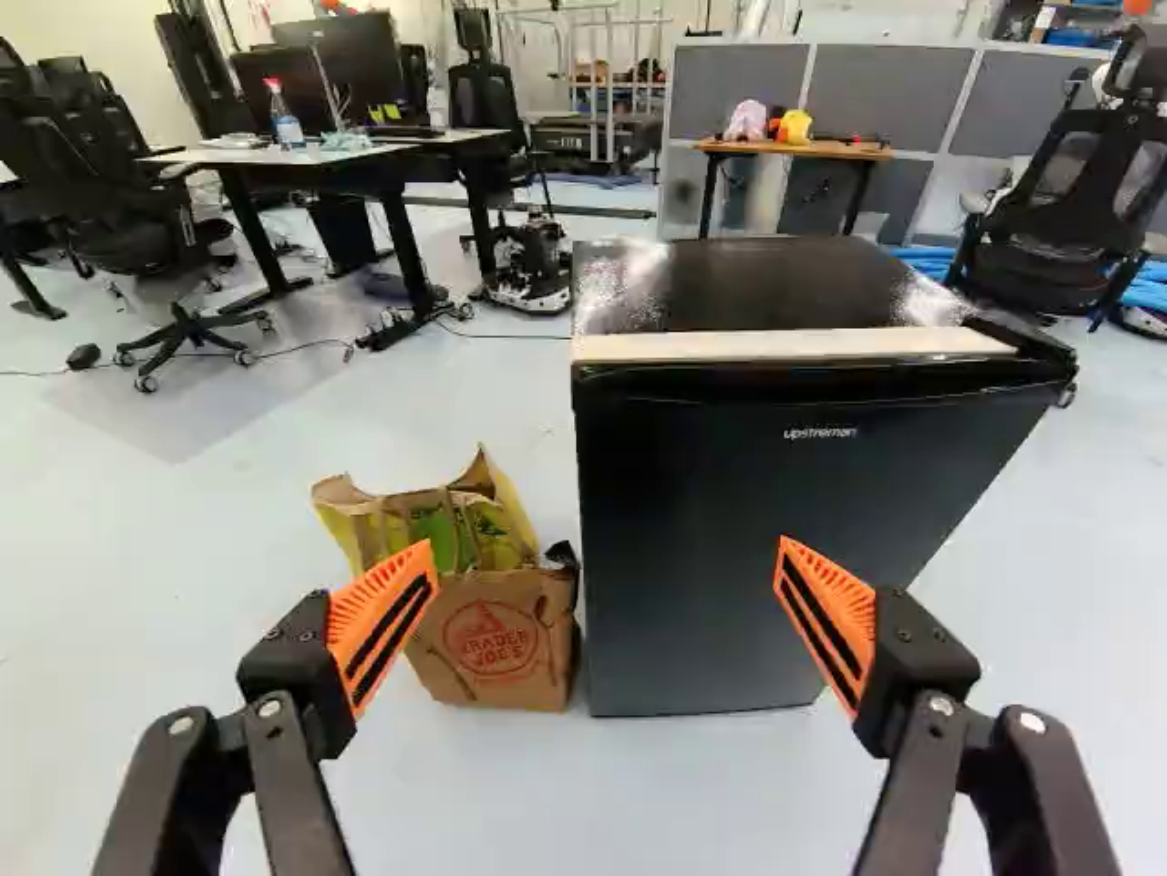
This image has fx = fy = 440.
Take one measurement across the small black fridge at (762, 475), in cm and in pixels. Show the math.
Actual span: about 44.7 cm
Endpoints: (578, 478), (997, 472)
Span in the image = sqrt((997 - 578)^2 + (478 - 472)^2) = 419 px
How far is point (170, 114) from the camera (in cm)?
397.2
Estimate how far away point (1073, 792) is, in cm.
8.3
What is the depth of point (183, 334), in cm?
196.9
